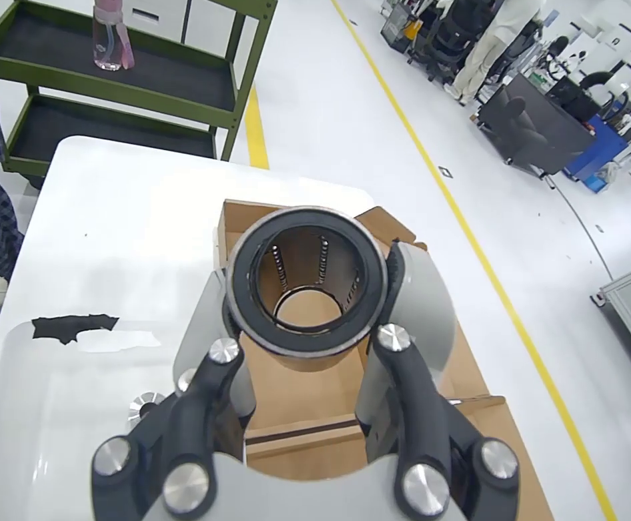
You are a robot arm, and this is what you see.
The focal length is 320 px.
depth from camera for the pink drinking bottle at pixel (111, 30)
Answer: Approximately 0.84 meters
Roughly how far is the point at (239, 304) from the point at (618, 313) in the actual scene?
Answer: Approximately 2.80 meters
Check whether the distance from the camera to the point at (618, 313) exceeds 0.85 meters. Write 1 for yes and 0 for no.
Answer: 1
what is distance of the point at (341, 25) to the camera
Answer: Approximately 3.21 meters
